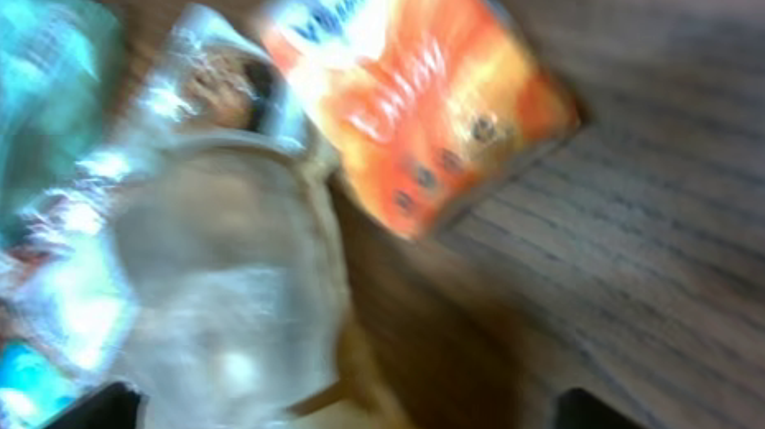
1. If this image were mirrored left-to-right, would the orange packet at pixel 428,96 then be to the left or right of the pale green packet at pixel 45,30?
left
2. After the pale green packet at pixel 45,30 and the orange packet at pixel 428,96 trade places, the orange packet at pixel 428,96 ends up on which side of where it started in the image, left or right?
left
